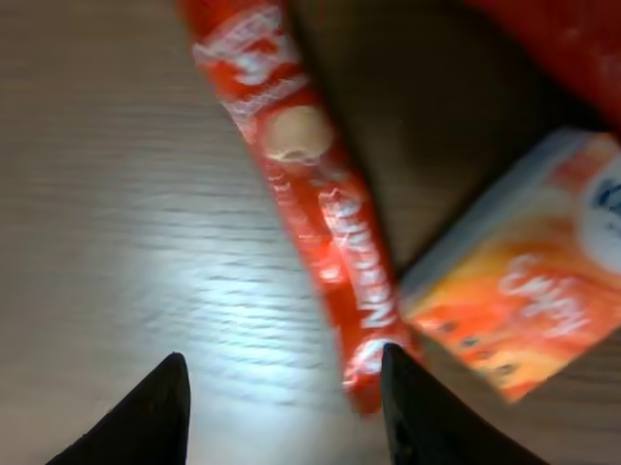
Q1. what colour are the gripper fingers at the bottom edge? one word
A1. black

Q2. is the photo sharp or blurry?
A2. it's pretty blurry, though the larger lettering can still be partly made out.

Q3. From this vantage point, how far off is the red wrapper at (x=615, y=52)? Tell me briefly.
A3. Looks like 10.9 cm.

Q4. The red Nescafe stick at (x=311, y=167) and the point at (x=550, y=296): distance? Tell me briefly.
A4. They're about 7.8 cm apart.

Q5. Let me check the distance from the surface at (x=49, y=193) to the red wrapper at (x=615, y=52). Tell me briefly.
A5. approx 18.0 cm

Q6. Compare the surface at (x=127, y=242) with the red Nescafe stick at (x=311, y=167): which one is closer to the camera? Reply in plain English.
A6. The red Nescafe stick at (x=311, y=167), by the look of it.

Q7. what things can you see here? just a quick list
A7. a long thin red sachet, an orange packet, part of another red item, dark gripper fingers

